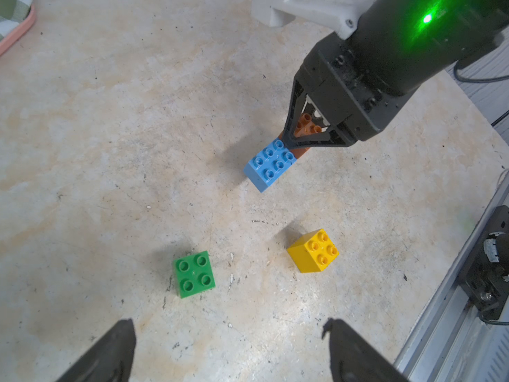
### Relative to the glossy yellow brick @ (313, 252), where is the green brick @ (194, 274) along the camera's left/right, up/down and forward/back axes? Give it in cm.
11.9 centimetres left, 0.8 centimetres down, 4.0 centimetres back

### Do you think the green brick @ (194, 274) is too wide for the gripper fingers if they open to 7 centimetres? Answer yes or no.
no

